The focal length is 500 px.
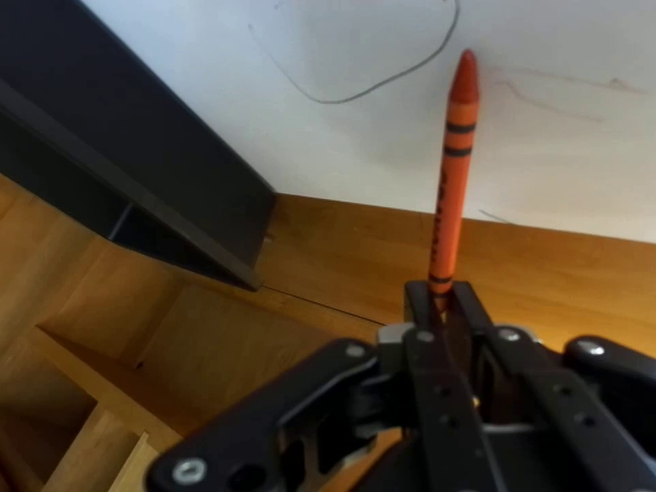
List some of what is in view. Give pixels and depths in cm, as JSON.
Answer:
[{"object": "thin grey curve", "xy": [335, 102], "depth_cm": 16.7}, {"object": "black-banded paper wrapper", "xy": [451, 195], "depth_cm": 13.5}]

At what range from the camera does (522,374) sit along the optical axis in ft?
0.337

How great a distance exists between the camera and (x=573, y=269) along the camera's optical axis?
18.7cm

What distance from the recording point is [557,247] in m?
0.178

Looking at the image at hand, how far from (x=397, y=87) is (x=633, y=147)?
0.064 meters

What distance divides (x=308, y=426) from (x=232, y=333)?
500mm

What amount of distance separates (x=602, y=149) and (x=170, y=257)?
0.816 feet

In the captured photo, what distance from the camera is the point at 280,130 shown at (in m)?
0.201

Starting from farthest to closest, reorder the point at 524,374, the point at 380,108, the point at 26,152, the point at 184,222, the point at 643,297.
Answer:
the point at 26,152, the point at 184,222, the point at 643,297, the point at 380,108, the point at 524,374

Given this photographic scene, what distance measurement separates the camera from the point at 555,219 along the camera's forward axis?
0.537ft

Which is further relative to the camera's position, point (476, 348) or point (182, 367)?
point (182, 367)

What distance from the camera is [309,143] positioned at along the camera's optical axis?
20.0 centimetres

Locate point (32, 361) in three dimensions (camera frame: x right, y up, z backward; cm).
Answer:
(-32.0, -12.6, -56.1)

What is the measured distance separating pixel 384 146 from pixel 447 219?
0.153ft

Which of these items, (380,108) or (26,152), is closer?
(380,108)

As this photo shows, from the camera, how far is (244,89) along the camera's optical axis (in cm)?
18.6

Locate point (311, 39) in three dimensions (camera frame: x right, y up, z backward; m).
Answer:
(-0.004, 0.059, -0.144)

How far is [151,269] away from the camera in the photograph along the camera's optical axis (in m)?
0.650
